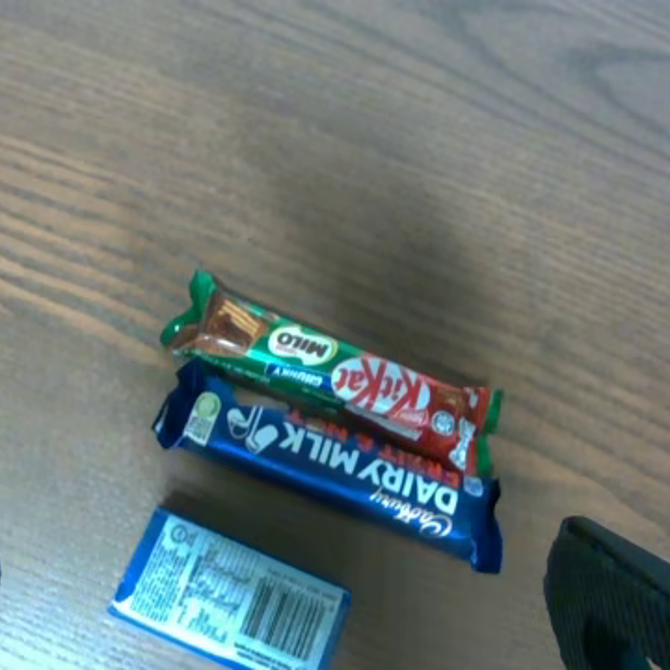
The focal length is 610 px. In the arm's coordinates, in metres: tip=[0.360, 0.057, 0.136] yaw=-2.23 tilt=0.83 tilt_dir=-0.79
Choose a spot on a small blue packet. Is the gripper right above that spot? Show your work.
Small blue packet: at (231, 590)
Where the gripper would land: (212, 557)
Error right in the picture ≈ 0.007 m
Error up in the picture ≈ -0.011 m
Picture right, in the arm's axes = (cos(yaw), sin(yaw)) = (cos(-2.23), sin(-2.23)) = (-0.612, -0.790)
Picture up, in the arm's axes = (-sin(yaw), cos(yaw)) = (0.790, -0.612)
Move = error right × picture right + error up × picture up = 0.007 × (-0.612, -0.790) + (-0.011) × (0.790, -0.612) = (-0.013, 0.001) m
Target = tip + move = (0.360, 0.057) + (-0.013, 0.001) = (0.347, 0.058) m
Distance to move = √((-0.013)² + 0.001²) = 0.013 m
Lined up (within 0.02 m)? 0.013 < 0.02, so yes
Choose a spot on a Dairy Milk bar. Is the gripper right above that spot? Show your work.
Dairy Milk bar: at (330, 464)
Where the gripper would land: (212, 557)
Error right in the picture ≈ 0.043 m
Error up in the picture ≈ 0.034 m
Picture right, in the arm's axes = (cos(yaw), sin(yaw)) = (cos(-2.23), sin(-2.23)) = (-0.612, -0.790)
Picture up, in the arm's axes = (-sin(yaw), cos(yaw)) = (0.790, -0.612)
Move = error right × picture right + error up × picture up = 0.043 × (-0.612, -0.790) + 0.034 × (0.790, -0.612) = (0.001, -0.055) m
Target = tip + move = (0.360, 0.057) + (0.001, -0.055) = (0.361, 0.002) m
Distance to move = √(0.001² + (-0.055)²) = 0.055 m
Lined up (within 0.02 m)? 0.055 ≥ 0.02, so no
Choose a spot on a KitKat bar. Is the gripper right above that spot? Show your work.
KitKat bar: at (339, 378)
Where the gripper would land: (212, 557)
Error right in the picture ≈ 0.048 m
Error up in the picture ≈ 0.066 m
Picture right, in the arm's axes = (cos(yaw), sin(yaw)) = (cos(-2.23), sin(-2.23)) = (-0.612, -0.790)
Picture up, in the arm's axes = (-sin(yaw), cos(yaw)) = (0.790, -0.612)
Move = error right × picture right + error up × picture up = 0.048 × (-0.612, -0.790) + 0.066 × (0.790, -0.612) = (0.023, -0.078) m
Target = tip + move = (0.360, 0.057) + (0.023, -0.078) = (0.383, -0.021) m
Distance to move = √(0.023² + (-0.078)²) = 0.081 m
Lined up (within 0.02 m)? 0.081 ≥ 0.02, so no
